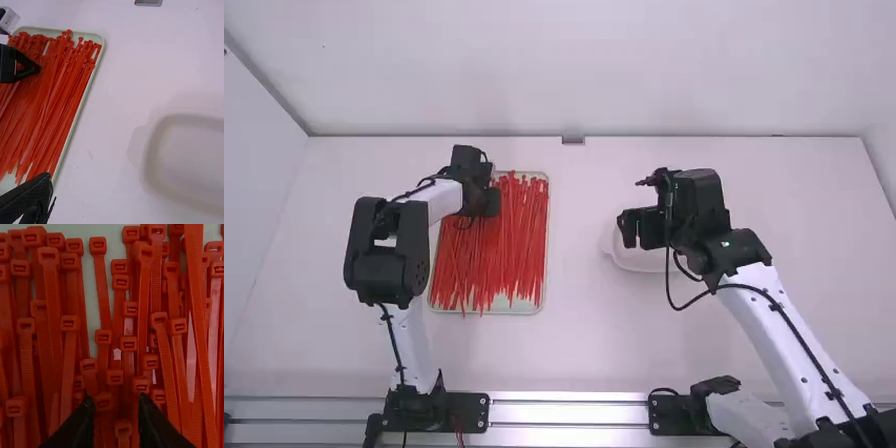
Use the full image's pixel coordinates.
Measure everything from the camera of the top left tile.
left or right from the gripper to the white dish at 150,154: right
forward end effector travel left to the white dish at 150,154: 6.5 inches
